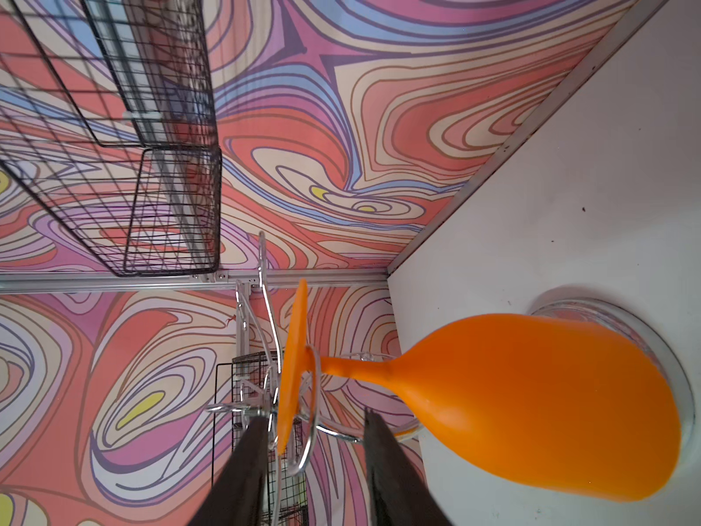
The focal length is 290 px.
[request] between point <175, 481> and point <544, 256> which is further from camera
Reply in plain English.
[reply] Point <175, 481>, it's more distant.
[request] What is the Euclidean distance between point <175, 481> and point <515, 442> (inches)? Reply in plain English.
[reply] 26.3 inches or so.
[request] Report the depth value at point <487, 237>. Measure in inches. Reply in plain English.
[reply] About 18.5 inches from the camera.
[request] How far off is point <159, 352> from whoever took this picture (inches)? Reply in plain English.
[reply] I'd estimate 24.1 inches.
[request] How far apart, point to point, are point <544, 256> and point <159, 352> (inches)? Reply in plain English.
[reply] I get 28.5 inches.
